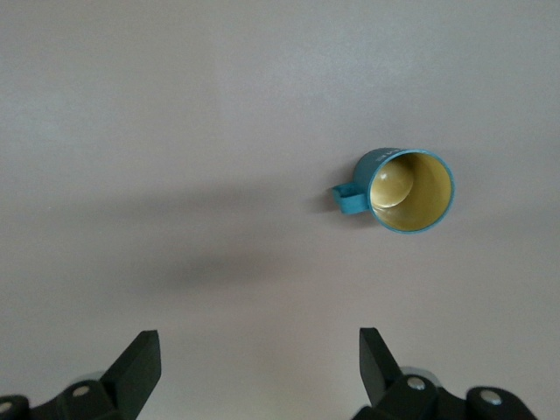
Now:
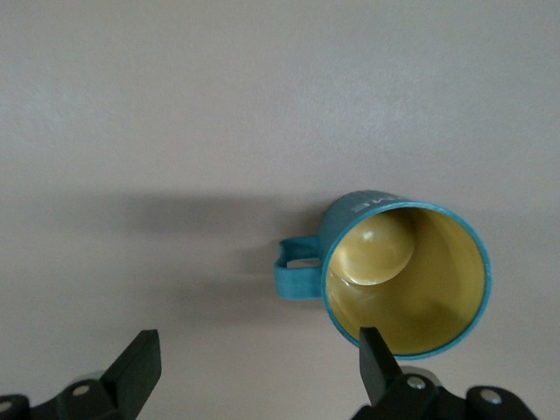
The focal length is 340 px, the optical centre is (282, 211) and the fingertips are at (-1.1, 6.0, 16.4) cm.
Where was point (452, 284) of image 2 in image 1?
[437, 194]
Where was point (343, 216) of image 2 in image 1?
[371, 166]
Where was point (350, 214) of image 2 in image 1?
[375, 164]
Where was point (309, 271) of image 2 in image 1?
[360, 196]
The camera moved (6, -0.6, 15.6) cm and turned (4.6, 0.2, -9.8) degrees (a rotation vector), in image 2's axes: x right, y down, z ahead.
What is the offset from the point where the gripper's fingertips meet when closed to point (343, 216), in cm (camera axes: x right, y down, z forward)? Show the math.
In image 1: (371, 166)
Lens distortion: small, but the point shifts too little to triangulate reliably
Depth: about 18.9 cm
Right of the camera = (x - centre x) * depth / focal length = (343 - 282) * 18.9 / 340 = 3.4 cm
Down from the camera = (y - centre y) * depth / focal length = (216 - 211) * 18.9 / 340 = 0.3 cm
From the fingertips = (right, down, depth) - fingertips = (3.4, 0.3, 18.9) - (-1.1, 6.0, 16.4) = (4.5, -5.7, 2.5) cm
Between the fingers? no
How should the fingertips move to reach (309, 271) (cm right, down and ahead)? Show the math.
In image 1: (360, 196)
Lens distortion: small
With the camera's turn undone = (360, 196) rotated by (-4.6, -0.2, 9.8) degrees = (358, 237)
Shift in x = 358 - 309 = 49 px
Pixels from centre = 358 - 282 = 76 px
Depth = (focal length * move right - pixels from centre * move ahead) / shift = (340 * 6 - 76 * 15.6) / 49 = (2040 - 1185.6) / 49 = 854.4 / 49 = 17.4 cm
Right of the camera = (x - centre x) * depth / focal length = (309 - 282) * 17.4 / 340 = 1.4 cm
Down from the camera = (y - centre y) * depth / focal length = (271 - 211) * 17.4 / 340 = 3.1 cm
From the fingertips = (right, down, depth) - fingertips = (1.4, 3.1, 17.4) - (-1.1, 6.0, 16.4) = (2.5, -2.9, 1.0) cm
Between the fingers? no
